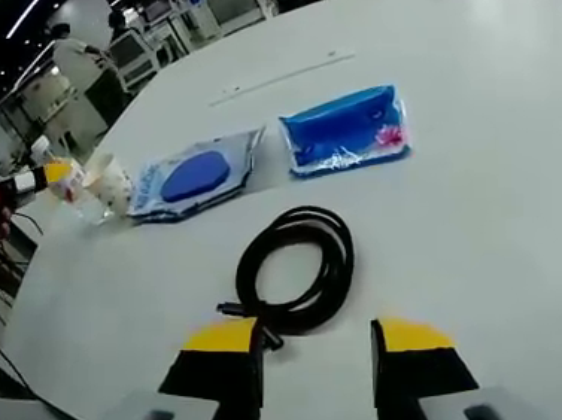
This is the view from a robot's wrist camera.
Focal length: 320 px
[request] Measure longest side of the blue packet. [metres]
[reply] 0.132 m
